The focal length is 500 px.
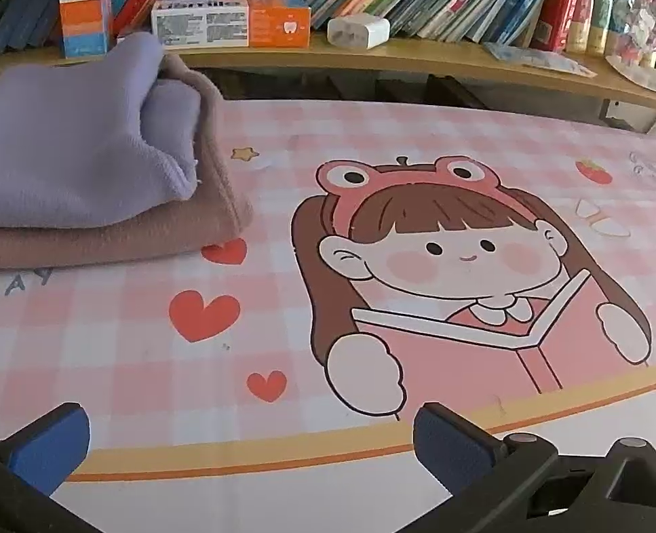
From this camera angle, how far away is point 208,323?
0.229 m

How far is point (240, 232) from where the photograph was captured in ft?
0.862

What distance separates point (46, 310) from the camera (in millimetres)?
222

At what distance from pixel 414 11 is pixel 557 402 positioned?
42.4cm

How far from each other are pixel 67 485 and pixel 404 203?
0.827 ft

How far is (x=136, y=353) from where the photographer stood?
0.689 ft

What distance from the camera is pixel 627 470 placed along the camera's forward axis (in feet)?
0.251

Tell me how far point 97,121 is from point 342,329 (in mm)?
183

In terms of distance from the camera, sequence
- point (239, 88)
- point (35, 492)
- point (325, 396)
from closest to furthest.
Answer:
1. point (35, 492)
2. point (325, 396)
3. point (239, 88)

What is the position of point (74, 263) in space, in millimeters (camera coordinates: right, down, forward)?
(-131, -2, 239)

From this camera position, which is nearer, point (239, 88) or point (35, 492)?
point (35, 492)

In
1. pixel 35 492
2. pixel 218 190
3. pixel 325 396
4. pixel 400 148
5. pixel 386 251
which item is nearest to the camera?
pixel 35 492

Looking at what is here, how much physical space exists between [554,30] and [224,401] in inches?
21.98

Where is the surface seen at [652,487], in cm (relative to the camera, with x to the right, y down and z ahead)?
(5.9, 3.7, 6.9)

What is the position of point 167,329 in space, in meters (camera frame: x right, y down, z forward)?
(-0.073, 0.029, 0.223)

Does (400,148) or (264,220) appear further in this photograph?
(400,148)

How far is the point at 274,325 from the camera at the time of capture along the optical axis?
0.233 m

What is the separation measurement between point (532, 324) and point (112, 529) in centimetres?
21.9

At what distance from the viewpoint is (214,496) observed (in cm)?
16.6

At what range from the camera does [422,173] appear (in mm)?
358

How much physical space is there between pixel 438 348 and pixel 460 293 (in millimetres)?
43

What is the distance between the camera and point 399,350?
9.01 inches

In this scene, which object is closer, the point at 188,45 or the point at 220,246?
the point at 220,246
